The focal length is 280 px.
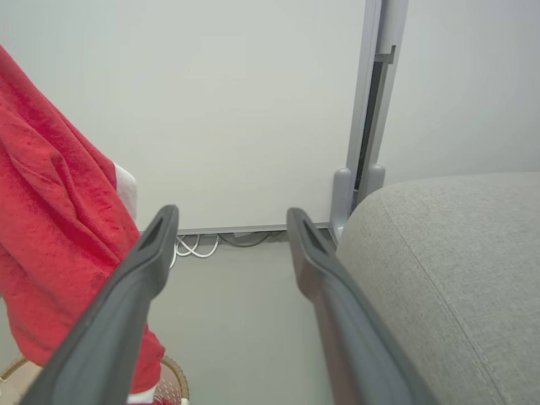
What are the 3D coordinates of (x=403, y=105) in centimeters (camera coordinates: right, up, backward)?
(28.4, 20.9, -62.1)

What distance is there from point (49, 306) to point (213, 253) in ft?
2.017

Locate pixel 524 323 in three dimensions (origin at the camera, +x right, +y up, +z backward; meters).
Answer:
(0.188, -0.089, -0.216)

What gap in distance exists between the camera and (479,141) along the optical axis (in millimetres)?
682

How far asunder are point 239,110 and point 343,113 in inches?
8.82

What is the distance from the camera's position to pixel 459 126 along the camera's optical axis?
2.157 ft

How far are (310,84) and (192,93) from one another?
0.809 feet

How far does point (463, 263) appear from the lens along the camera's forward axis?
0.273 m

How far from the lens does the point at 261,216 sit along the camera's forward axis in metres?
0.743

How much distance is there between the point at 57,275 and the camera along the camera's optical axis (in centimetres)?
16.1

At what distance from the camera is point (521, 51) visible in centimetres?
57.8

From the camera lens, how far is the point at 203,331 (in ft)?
1.899

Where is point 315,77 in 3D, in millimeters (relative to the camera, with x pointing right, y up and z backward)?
(90, 253, -568)

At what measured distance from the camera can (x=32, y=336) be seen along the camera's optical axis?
0.574 feet

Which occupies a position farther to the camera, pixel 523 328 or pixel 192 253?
pixel 192 253

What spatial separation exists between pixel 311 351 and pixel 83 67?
736 millimetres

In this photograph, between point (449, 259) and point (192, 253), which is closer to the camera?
point (449, 259)

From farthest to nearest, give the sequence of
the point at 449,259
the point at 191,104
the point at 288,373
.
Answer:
the point at 191,104
the point at 288,373
the point at 449,259

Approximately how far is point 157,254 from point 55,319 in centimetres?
16.7

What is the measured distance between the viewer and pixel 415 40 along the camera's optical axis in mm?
553

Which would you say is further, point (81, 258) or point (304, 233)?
point (81, 258)

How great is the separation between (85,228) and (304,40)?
52.1 centimetres

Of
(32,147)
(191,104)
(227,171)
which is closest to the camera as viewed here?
(32,147)
